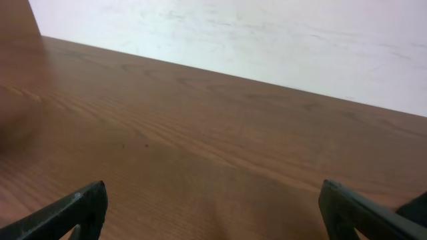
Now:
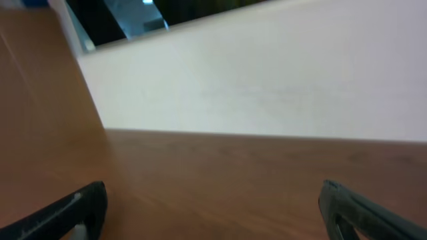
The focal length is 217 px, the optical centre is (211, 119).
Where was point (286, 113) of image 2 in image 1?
[254, 54]
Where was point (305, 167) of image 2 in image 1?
[260, 109]
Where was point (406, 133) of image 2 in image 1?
[355, 94]
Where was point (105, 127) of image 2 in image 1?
[42, 34]
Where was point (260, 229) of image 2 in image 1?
[206, 156]
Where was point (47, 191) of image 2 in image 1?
out of view
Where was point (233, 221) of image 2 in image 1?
[180, 146]
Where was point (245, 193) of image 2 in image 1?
[196, 123]
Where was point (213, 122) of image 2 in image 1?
[175, 51]
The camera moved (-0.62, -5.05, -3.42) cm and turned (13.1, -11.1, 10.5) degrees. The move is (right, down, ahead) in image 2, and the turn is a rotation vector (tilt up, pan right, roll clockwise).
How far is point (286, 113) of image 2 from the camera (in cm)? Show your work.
Same point in image 1: (254, 54)
Lens distortion: small
With the camera's turn undone = (254, 54) rotated by (-13.1, 11.1, -10.5) degrees = (288, 93)
Shift in y = 93 - 113 = -20 px
Pixels from centre = 93 - 119 = -26 px
Depth = (focal length · move down - pixels from centre · move ahead) / shift = (217 · (-5.05) - (-26) · (-3.42)) / (-20) = (-1095.85 - 88.92) / (-20) = -1184.77 / (-20) = 59.2 cm
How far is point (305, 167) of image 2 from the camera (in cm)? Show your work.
Same point in image 1: (260, 109)
Lens distortion: small
With the camera's turn undone = (260, 109) rotated by (-13.1, 11.1, -10.5) degrees = (309, 146)
Shift in y = 146 - 167 = -21 px
Pixels from centre = 146 - 119 = 27 px
Depth = (focal length · move down - pixels from centre · move ahead) / shift = (217 · (-5.05) - 27 · (-3.42)) / (-21) = (-1095.85 - (-92.34)) / (-21) = -1003.51 / (-21) = 47.8 cm
